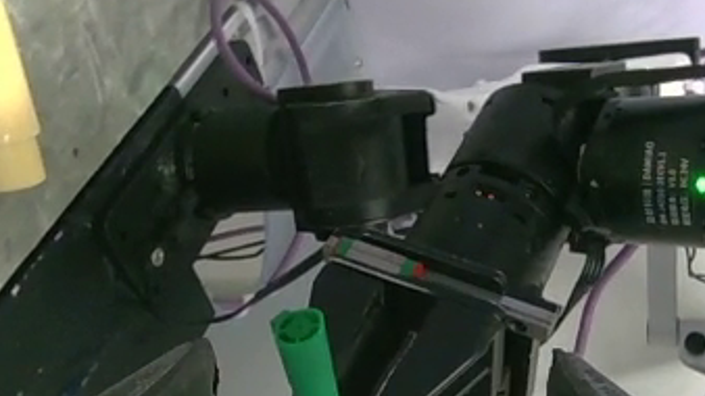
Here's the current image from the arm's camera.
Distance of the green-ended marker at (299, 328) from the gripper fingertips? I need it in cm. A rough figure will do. 4 cm
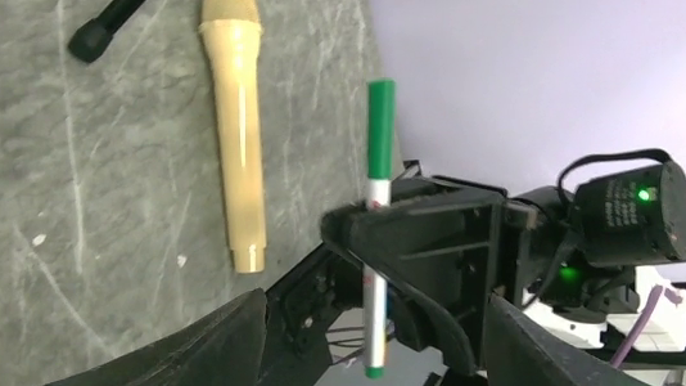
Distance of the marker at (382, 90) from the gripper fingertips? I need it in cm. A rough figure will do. 10 cm
